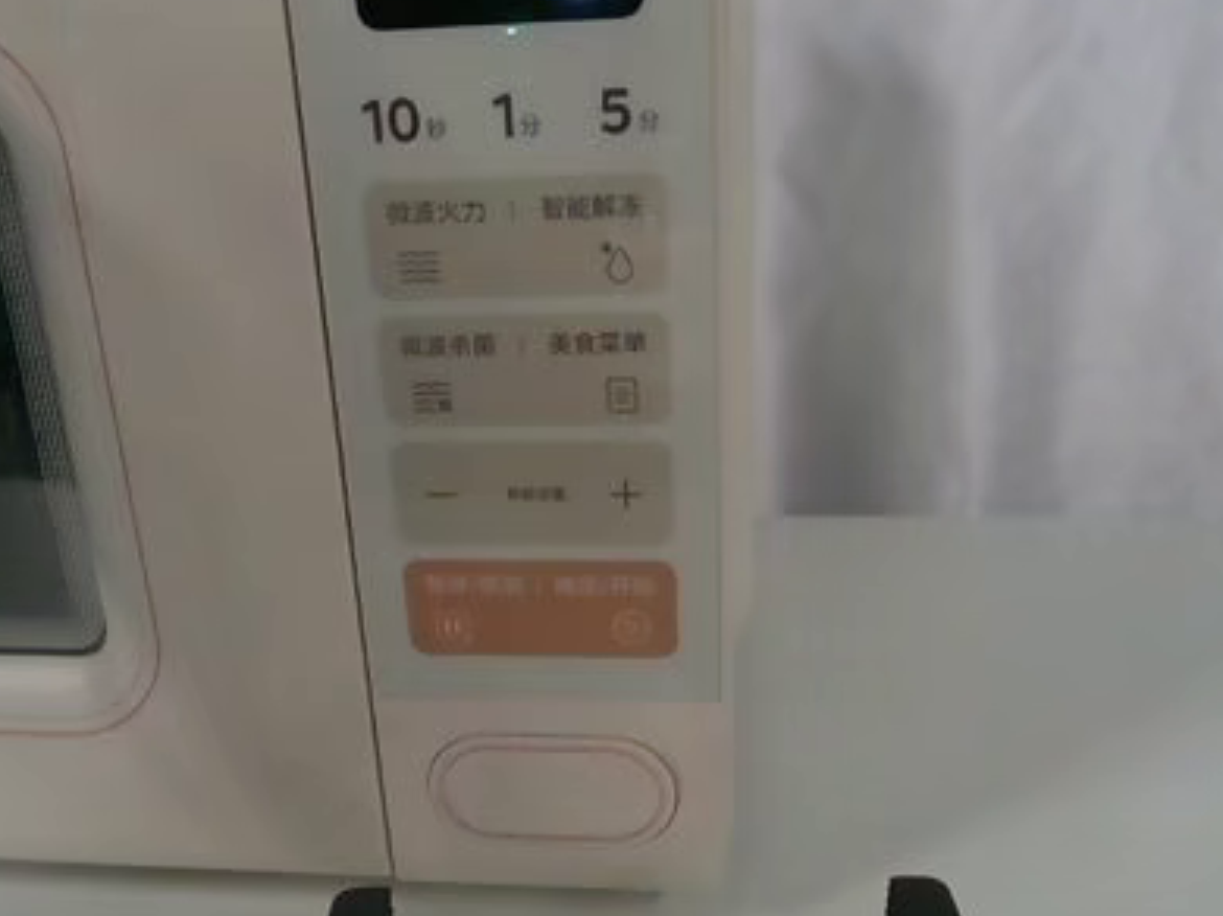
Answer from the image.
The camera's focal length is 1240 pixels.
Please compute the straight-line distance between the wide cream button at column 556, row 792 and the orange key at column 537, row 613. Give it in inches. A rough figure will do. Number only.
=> 2
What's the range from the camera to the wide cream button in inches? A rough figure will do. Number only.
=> 11
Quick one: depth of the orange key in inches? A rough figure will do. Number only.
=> 11
